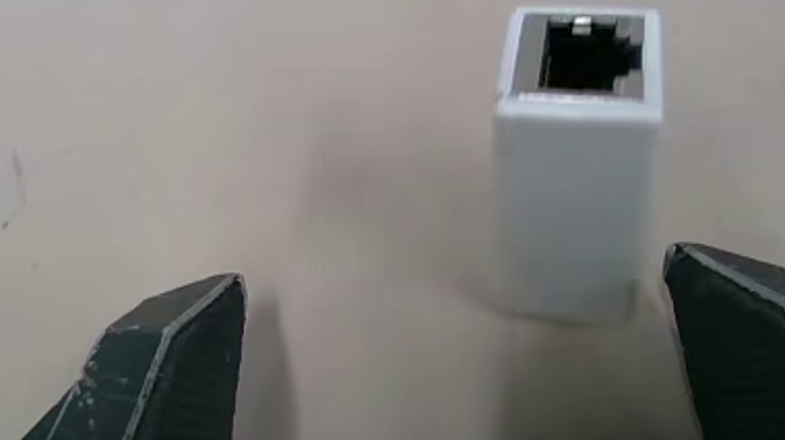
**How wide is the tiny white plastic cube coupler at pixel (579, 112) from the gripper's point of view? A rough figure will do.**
Roughly 17 mm

